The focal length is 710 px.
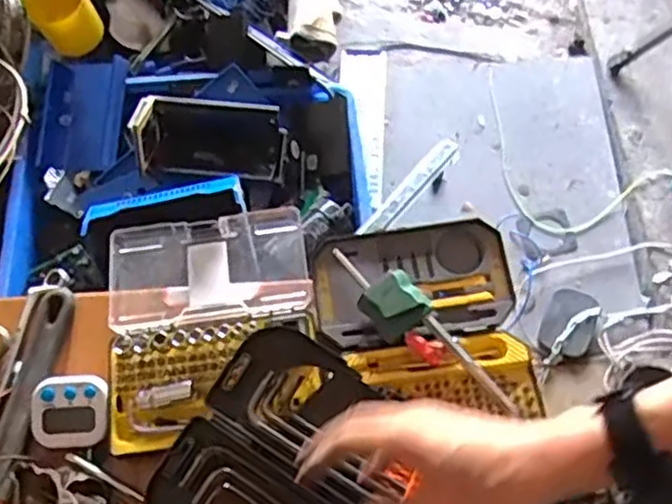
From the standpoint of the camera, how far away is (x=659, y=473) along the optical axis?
0.396 metres

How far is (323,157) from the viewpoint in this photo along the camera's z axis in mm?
1319

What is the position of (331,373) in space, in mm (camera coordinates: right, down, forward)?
(-4, 107, 629)

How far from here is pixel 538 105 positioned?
1.704 m

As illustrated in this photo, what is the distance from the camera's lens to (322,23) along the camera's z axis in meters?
1.386

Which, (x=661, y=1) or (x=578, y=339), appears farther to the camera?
(x=661, y=1)

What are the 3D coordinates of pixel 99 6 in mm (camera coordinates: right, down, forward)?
(-465, -482, 1406)

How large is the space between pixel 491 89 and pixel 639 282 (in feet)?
1.919

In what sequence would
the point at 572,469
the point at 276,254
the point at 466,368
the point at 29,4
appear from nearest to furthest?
the point at 572,469
the point at 466,368
the point at 276,254
the point at 29,4

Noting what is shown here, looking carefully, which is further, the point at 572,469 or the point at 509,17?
the point at 509,17

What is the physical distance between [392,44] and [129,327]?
1370mm

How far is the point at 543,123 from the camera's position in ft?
5.465

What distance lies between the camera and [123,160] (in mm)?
1222

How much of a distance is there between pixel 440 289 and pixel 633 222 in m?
1.012

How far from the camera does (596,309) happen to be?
1418 mm

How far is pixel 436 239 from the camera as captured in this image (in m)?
0.696

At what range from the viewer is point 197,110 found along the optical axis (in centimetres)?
117.5

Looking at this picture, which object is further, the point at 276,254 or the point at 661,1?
the point at 661,1

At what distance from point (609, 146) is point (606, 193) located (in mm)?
132

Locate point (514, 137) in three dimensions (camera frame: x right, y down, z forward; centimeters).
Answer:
(41.3, -26.6, 165.7)

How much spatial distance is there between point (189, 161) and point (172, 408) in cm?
65.9

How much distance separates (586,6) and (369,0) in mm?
566

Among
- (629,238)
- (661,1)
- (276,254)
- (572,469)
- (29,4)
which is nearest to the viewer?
(572,469)
